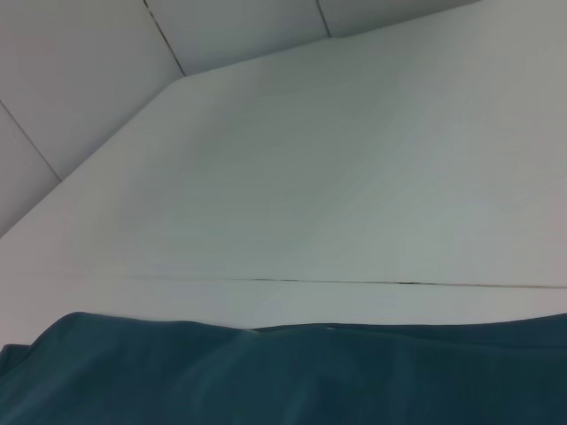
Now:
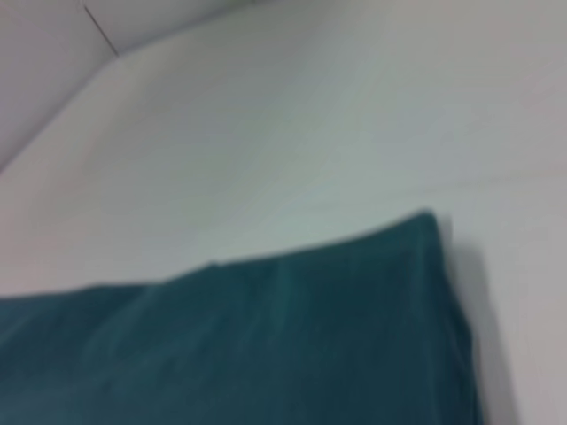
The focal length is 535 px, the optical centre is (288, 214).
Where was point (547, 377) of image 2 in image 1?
out of view
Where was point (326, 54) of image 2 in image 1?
[409, 92]
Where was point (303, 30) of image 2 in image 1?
[382, 61]
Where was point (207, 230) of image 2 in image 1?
[276, 282]
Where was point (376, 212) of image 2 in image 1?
[477, 294]
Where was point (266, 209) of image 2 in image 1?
[343, 267]
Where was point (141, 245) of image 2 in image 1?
[202, 287]
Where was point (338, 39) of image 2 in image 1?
[423, 76]
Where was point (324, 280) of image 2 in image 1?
[417, 372]
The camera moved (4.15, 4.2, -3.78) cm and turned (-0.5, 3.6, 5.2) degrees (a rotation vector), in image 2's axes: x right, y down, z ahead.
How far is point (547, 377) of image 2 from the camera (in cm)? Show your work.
Same point in image 1: out of view, so can't triangulate
Estimated depth ~ 26.8 cm
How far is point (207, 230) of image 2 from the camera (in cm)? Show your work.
Same point in image 1: (276, 282)
Lens distortion: small
Without the rotation = (276, 282) rotated by (0.5, -3.6, -5.2) degrees = (248, 280)
Disparity in y = 280 - 230 = 50 px
Pixels from centre = 280 - 214 = 66 px
Depth = (focal length * move down - pixels from centre * move ahead) / disparity = (535 * 4.2 - 66 * (-3.78)) / 50 = (2247 - (-249.48)) / 50 = 2496.48 / 50 = 49.9 cm
